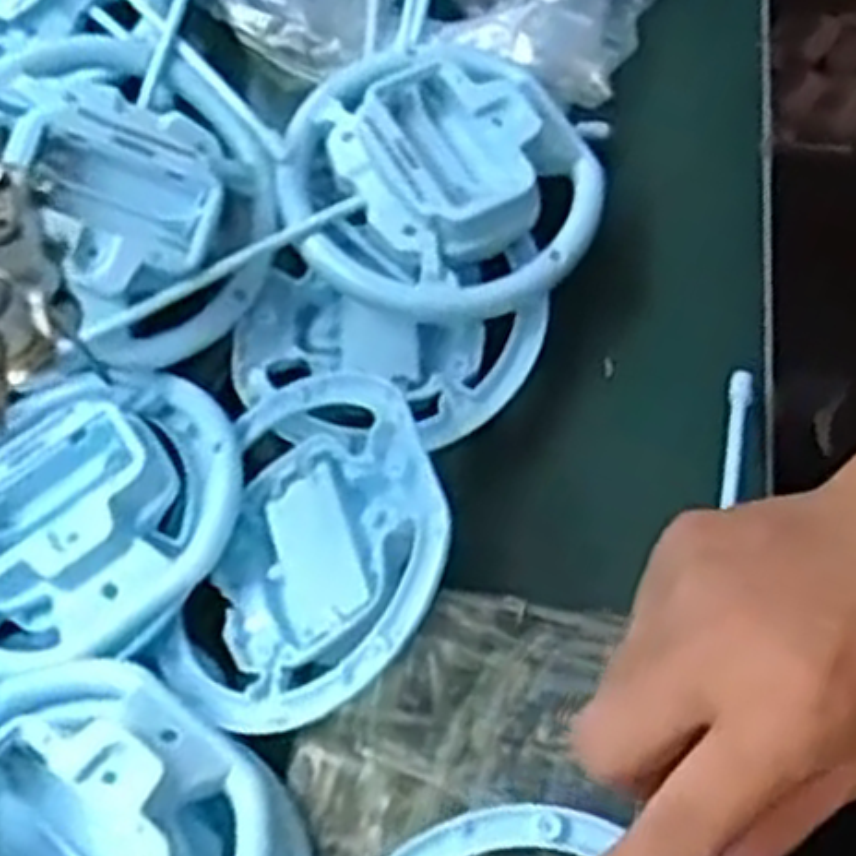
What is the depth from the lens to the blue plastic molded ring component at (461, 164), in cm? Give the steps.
Edges: (277, 180), (604, 180)
Physical size across the line of sight ≈ 10.7 cm
Size in the image = 604 − 277 = 327 px
Focal length ≈ 1400 px
Depth = focal length × physical size / size in the image = 1400 × 10.7 / 327 = 45.8 cm
